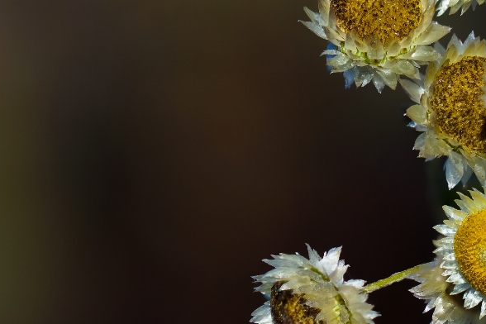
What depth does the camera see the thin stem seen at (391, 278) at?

Roughly 11.4cm.

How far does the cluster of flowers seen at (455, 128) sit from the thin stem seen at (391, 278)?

~2.4cm

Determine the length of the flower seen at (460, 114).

Estimated 2.2cm.

